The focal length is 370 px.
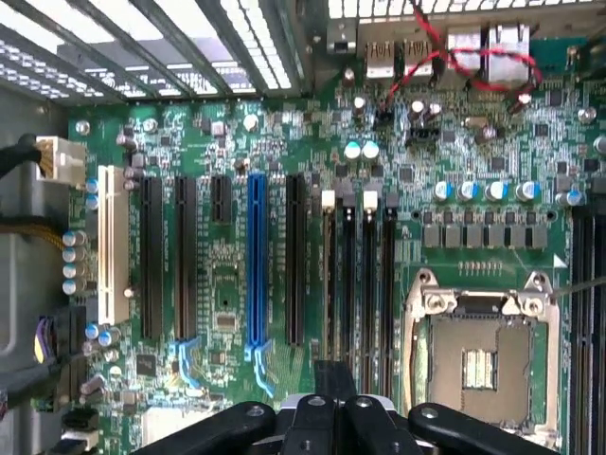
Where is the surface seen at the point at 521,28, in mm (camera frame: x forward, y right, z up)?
(159, 95, 88)

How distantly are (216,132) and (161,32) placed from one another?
72 millimetres

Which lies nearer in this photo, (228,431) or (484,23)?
(228,431)

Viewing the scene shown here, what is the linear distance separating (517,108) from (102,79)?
206mm

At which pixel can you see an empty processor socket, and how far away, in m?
[484, 354], 0.191 m

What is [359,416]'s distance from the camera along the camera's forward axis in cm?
9.2

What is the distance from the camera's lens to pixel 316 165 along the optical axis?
0.662ft

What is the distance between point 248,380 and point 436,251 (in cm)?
12.5

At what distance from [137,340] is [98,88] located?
5.51 inches

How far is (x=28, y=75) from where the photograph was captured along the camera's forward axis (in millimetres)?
173

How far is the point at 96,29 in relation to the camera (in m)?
0.136

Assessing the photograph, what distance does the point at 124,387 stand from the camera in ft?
0.710

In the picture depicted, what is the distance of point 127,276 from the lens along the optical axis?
211 millimetres

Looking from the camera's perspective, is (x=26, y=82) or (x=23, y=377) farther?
(x=26, y=82)

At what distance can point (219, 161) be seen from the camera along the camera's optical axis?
0.683ft

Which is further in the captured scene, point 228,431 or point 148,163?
point 148,163

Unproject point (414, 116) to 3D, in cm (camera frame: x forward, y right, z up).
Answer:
(18.8, 5.7, 5.9)

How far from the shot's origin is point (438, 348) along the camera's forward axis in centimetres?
19.4
